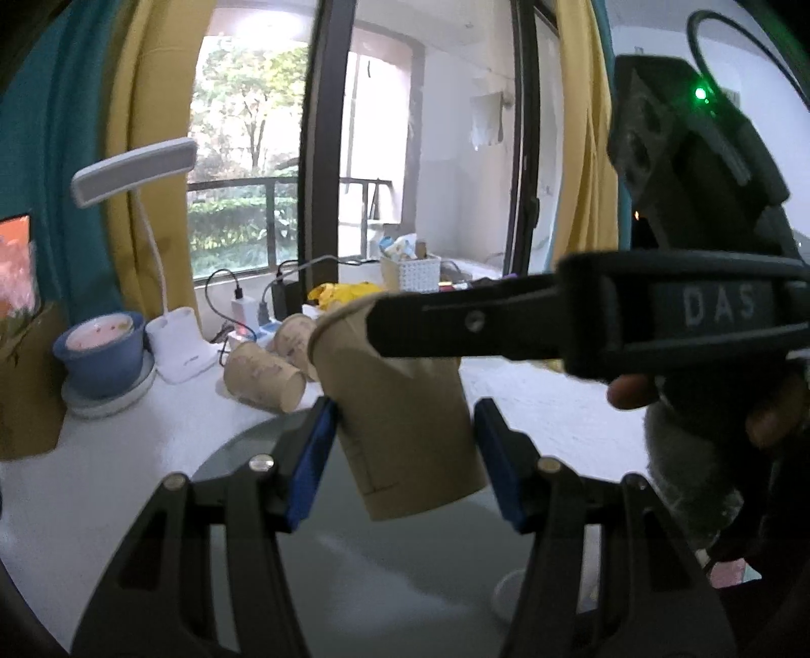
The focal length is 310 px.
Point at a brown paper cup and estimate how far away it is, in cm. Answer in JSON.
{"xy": [399, 425], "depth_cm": 10.3}
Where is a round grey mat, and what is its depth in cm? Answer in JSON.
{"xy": [385, 566], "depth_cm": 17.3}
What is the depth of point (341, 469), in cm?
26.1
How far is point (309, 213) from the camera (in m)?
0.578
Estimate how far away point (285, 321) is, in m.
0.415
